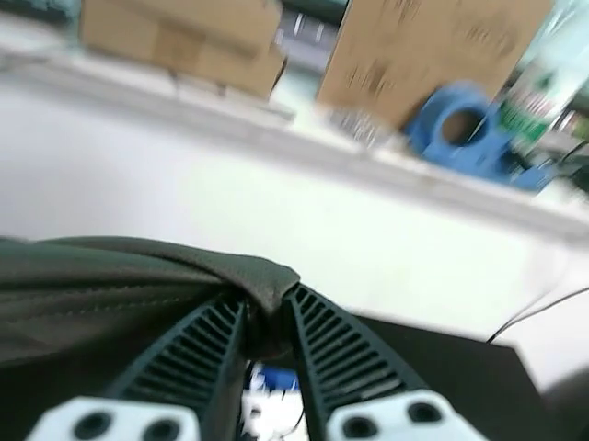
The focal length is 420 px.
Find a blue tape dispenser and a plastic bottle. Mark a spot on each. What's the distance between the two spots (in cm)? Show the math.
Blue tape dispenser: pixel (481, 153), depth ≈ 48.0 cm
Plastic bottle: pixel (557, 73), depth ≈ 47.3 cm
Gap across the image ≈ 12.3 cm
Depth gap = 48.0 − 47.3 = 0.7 cm
Distance = √(gap across the image² + depth gap²) = √(12.3² + 0.7²) = 12.3 cm
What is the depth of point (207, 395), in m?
0.09
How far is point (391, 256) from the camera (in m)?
0.56
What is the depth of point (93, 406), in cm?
7.5
